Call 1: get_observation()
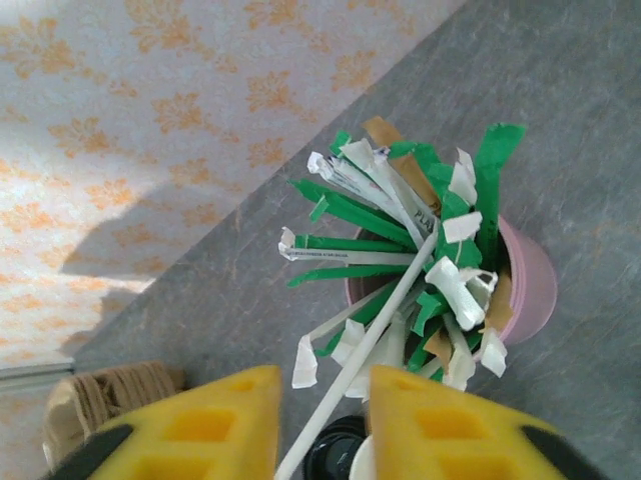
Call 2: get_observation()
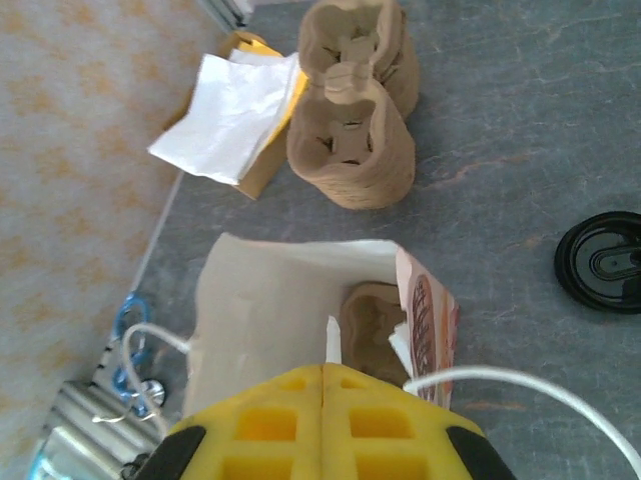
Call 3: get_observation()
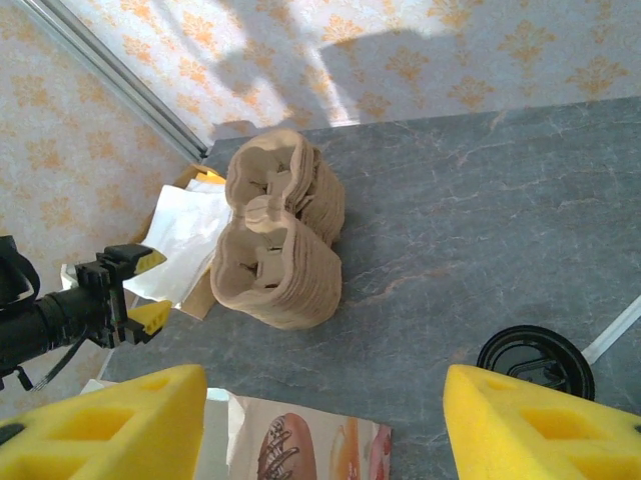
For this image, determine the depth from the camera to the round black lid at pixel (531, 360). 0.352m from the camera.
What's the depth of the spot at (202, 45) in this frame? About 0.597m.
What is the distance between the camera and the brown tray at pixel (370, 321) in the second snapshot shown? Looks like 0.417m.
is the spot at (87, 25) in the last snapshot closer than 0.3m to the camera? no
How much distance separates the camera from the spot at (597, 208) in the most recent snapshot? 0.420m.
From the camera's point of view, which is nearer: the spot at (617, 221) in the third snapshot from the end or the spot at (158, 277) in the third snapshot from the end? The spot at (617, 221) in the third snapshot from the end.
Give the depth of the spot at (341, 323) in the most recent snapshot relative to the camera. Somewhere near 0.488m.
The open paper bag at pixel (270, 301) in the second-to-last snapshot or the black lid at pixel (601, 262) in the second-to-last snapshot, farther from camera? The black lid, by depth.
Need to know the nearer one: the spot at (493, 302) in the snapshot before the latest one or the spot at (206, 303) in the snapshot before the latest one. Going with the spot at (206, 303) in the snapshot before the latest one.
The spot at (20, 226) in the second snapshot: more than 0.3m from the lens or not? yes
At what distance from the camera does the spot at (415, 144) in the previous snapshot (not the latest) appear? It's 0.505m away.
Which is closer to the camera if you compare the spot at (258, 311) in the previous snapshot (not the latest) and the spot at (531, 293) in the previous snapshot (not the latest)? The spot at (258, 311) in the previous snapshot (not the latest), it seems.
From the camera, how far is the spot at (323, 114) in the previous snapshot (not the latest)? Depth: 0.421m.
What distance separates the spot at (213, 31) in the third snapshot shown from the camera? Estimated at 0.567m.
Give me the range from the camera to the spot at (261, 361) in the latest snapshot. About 0.512m.
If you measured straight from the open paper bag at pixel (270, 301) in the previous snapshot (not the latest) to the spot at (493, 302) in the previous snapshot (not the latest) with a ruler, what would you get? It comes to 0.251m.
